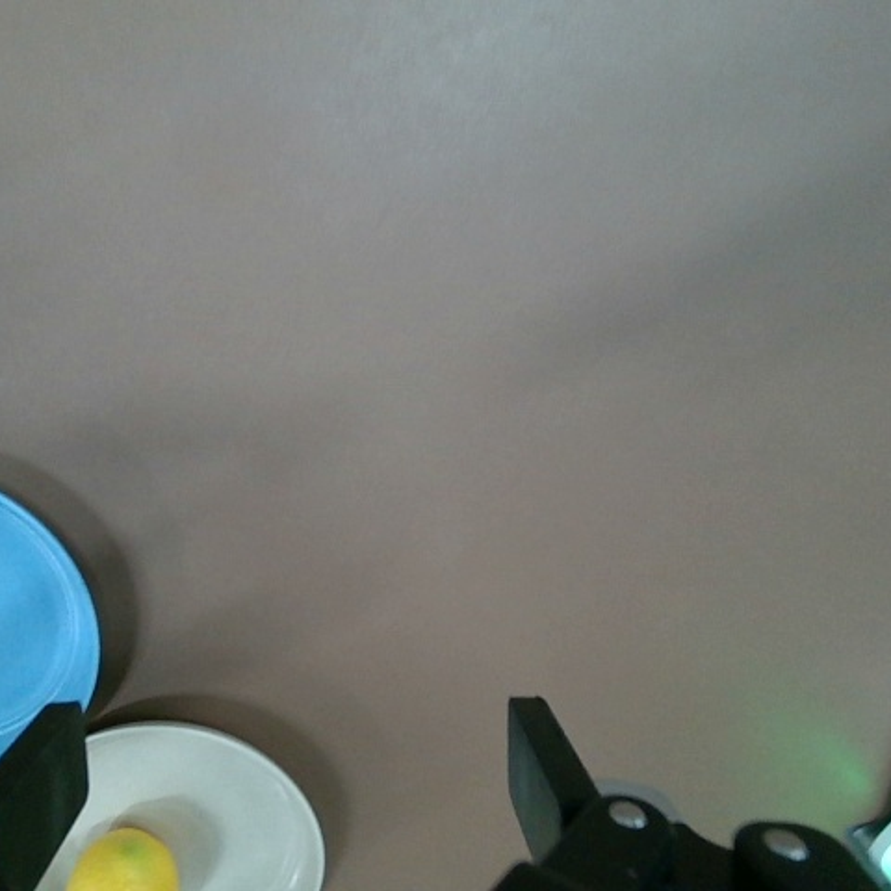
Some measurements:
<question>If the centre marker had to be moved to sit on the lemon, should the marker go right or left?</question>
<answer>left</answer>
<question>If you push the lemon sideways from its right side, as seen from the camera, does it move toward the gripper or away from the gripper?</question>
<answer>away from the gripper</answer>
